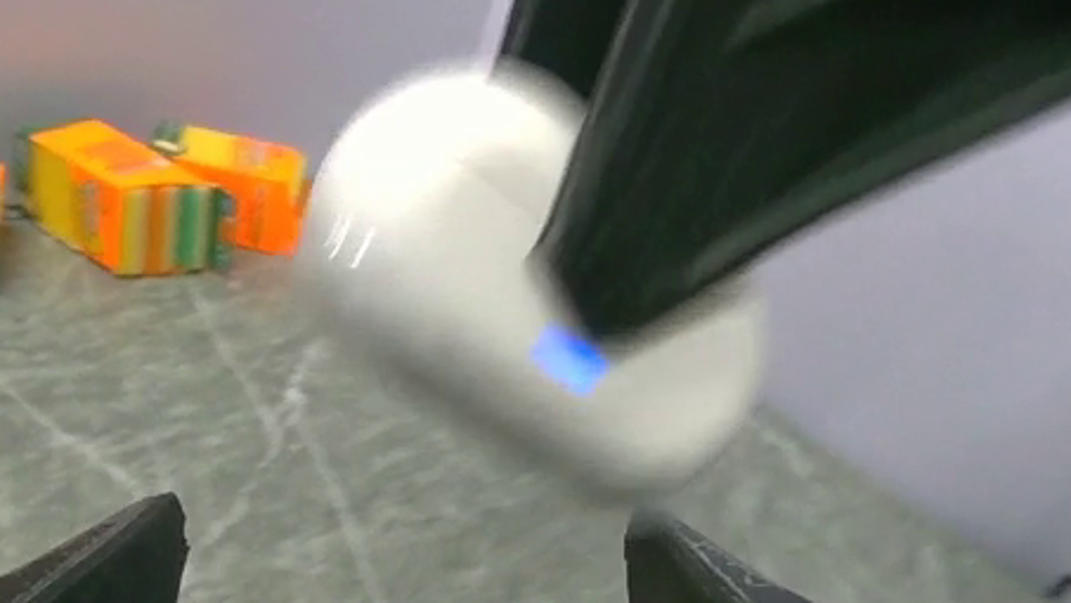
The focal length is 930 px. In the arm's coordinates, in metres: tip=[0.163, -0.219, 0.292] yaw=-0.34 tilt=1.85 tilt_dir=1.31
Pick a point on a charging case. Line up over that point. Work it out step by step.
Charging case: at (436, 183)
Going straight down, the gripper lands at: (404, 522)
Error right in the image ~ -0.013 m, after correcting for the viewing angle (in raw pixels, the point is right of the landing spot)
Error up in the image ~ -0.016 m, after correcting for the viewing angle (in raw pixels, the point is above the landing spot)
Image right, in the arm's axes = (cos(yaw), sin(yaw)) = (cos(-0.34), sin(-0.34)) = (0.943, -0.333)
Image up, in the arm's axes = (-sin(yaw), cos(yaw)) = (0.333, 0.943)
Move = error right * image right + error up * image up = -0.013 * (0.943, -0.333) + (-0.016) * (0.333, 0.943) = (-0.018, -0.011) m
Goal = tip + move = (0.163, -0.219) + (-0.018, -0.011) = (0.145, -0.230) m
Length of the move = sqrt((-0.018)**2 + (-0.011)**2) = 0.021 m
Lined up already (within 0.02 m)? 0.021 >= 0.02, so no
